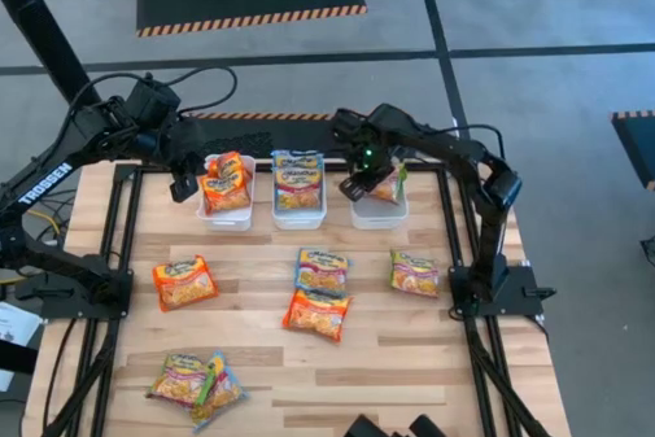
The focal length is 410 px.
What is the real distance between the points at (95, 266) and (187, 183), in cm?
33.1
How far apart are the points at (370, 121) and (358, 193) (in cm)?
19.4
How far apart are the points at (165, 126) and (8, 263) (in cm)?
35.7
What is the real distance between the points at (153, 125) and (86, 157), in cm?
11.7
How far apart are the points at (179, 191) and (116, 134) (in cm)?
15.4
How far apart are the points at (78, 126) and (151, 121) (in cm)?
10.8
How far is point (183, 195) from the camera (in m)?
0.746
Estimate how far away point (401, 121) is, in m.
0.786
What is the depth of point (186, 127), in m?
0.733
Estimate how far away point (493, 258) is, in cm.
85.8
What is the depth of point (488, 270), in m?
0.885
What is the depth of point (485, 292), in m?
0.923
